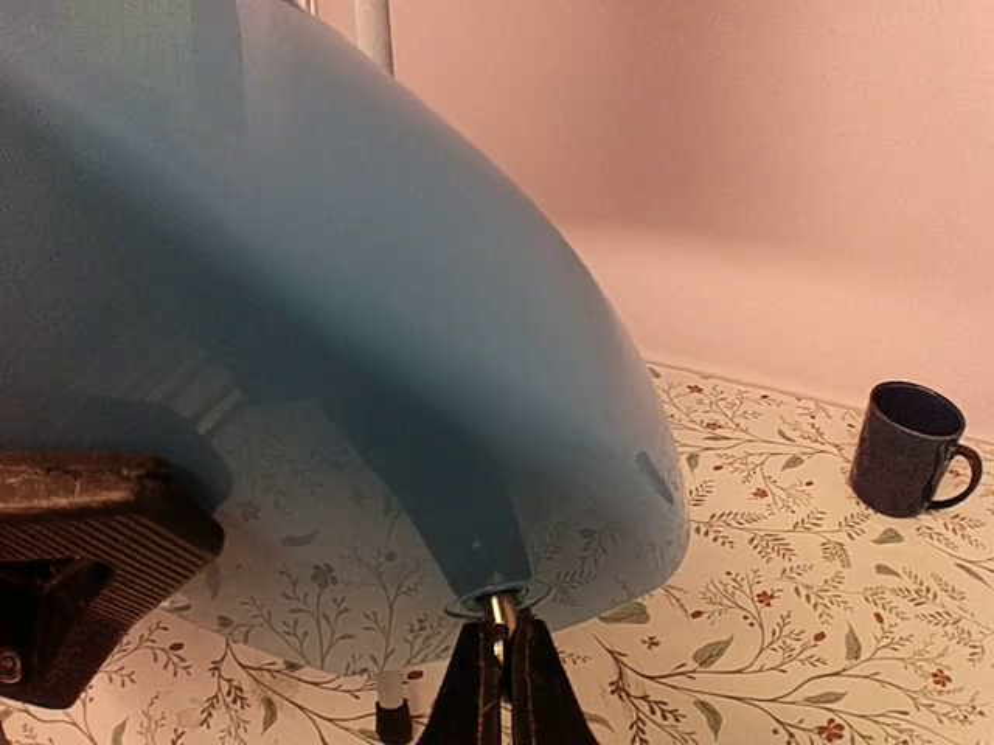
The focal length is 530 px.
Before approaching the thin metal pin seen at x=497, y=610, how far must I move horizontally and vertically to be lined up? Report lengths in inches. left by 0.1, up by 0.4
